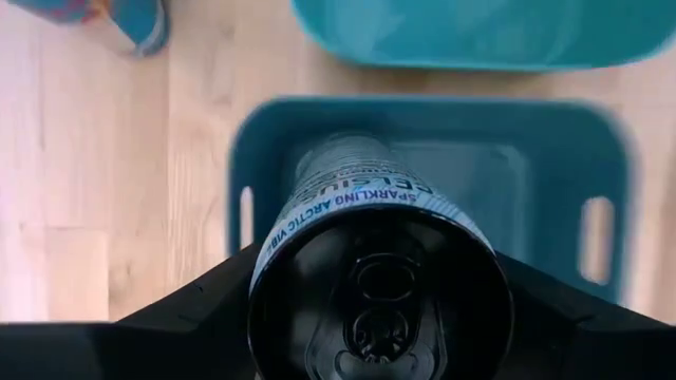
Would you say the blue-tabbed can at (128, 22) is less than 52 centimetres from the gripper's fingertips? yep
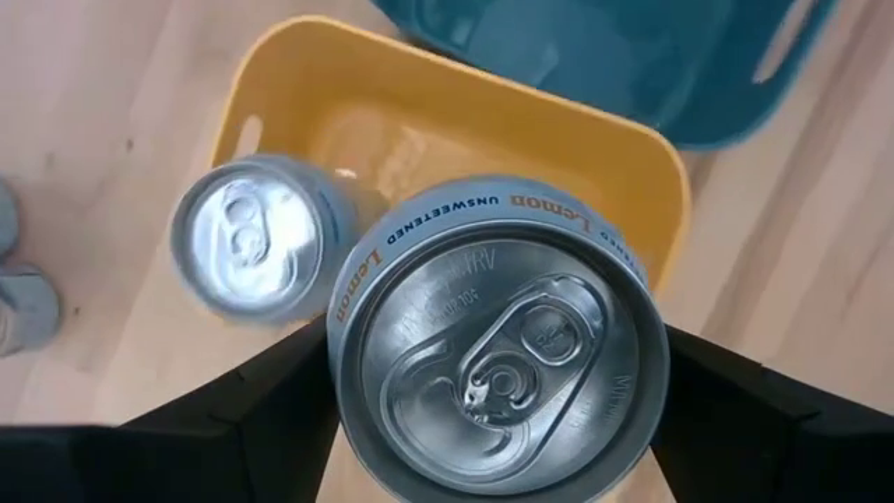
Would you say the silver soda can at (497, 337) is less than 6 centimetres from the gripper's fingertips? yep
